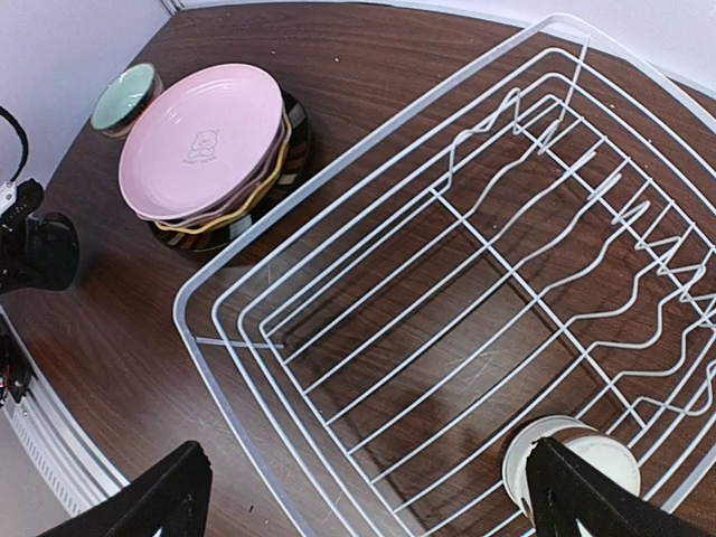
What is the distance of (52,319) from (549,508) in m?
0.613

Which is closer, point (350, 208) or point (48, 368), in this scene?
point (350, 208)

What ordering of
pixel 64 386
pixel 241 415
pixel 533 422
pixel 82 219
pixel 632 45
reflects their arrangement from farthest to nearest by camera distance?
pixel 82 219, pixel 64 386, pixel 632 45, pixel 241 415, pixel 533 422

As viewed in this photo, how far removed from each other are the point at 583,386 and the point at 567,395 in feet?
0.051

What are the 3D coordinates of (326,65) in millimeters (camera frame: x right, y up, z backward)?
(-48, 258, -441)

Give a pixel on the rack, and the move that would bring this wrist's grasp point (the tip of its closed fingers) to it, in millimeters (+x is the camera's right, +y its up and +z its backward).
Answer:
(483, 243), offset (102, 74, -226)

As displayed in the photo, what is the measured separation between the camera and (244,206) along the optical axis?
1.131ft

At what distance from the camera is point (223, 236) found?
1.188 ft

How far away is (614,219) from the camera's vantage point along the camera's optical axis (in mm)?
295

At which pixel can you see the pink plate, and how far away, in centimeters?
(204, 143), 36.9 centimeters

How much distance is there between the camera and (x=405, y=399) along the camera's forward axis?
294mm

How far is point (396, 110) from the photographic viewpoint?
39.0cm

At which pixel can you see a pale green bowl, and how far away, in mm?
[123,99], 431 mm

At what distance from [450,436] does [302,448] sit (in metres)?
0.125

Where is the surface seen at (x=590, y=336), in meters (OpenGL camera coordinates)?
(0.189, -0.058, -0.274)

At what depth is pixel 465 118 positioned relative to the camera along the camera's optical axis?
0.367 meters

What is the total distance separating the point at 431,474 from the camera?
26.9cm

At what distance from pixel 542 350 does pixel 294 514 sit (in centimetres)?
22.1

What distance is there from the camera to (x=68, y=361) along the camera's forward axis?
0.391 metres

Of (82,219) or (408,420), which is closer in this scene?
(408,420)
